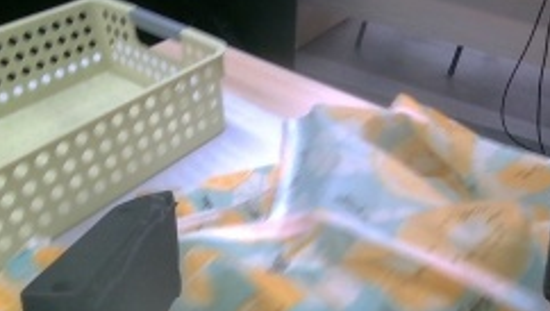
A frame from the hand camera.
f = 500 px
When the spot at (523,5) and the spot at (362,41) are compared by distance to the camera, the closer is the spot at (523,5).
The Euclidean distance from the spot at (269,44) to the spot at (548,80) measures 0.97 m.
Taking depth into account, the spot at (523,5) and the spot at (314,73) are 0.81 m apart.
Seen from the camera, of the spot at (185,175) and the spot at (269,44) the further one is the spot at (269,44).
Seen from the camera, of the spot at (337,73) and the spot at (548,80) the further one is the spot at (337,73).
Seen from the camera, the spot at (314,73) lies at a depth of 1.93 m.
